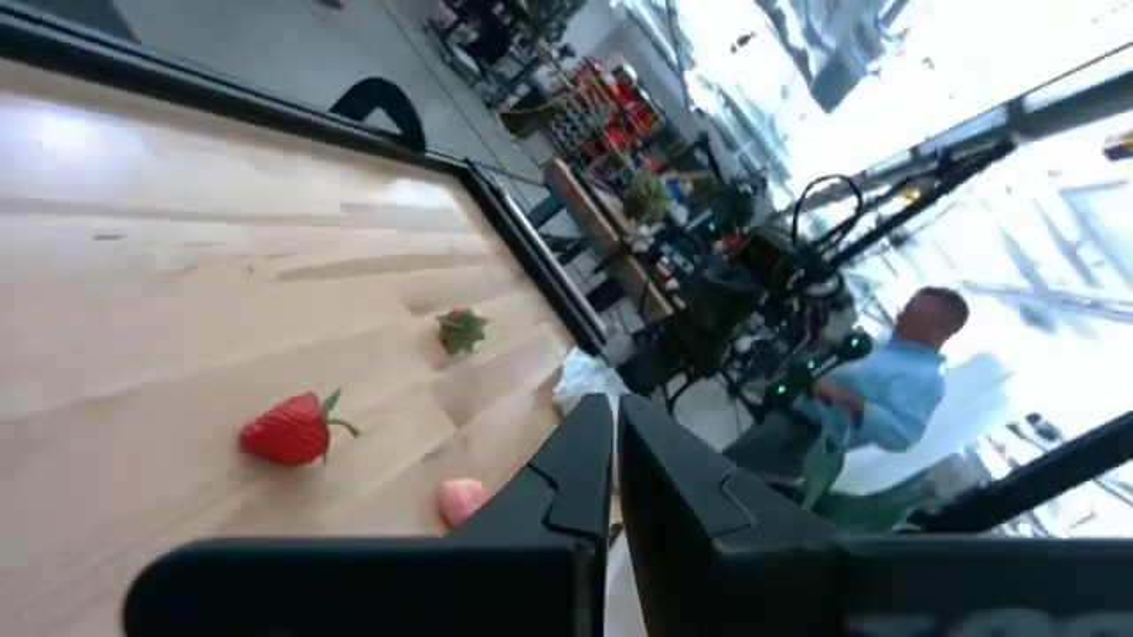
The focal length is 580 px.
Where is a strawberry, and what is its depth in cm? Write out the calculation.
Pixel: (285, 436)
Endpoints: (282, 403), (309, 460)
Size in the image = sqrt((309 - 282)^2 + (460 - 403)^2) = 63 px
Actual size: about 3.0 cm
Distance from the camera = focal length * actual size / size in the image = 580 * 3.0 / 63 = 27.6 cm
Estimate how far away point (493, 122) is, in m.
4.972
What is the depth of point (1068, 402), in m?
3.668
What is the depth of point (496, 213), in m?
0.782
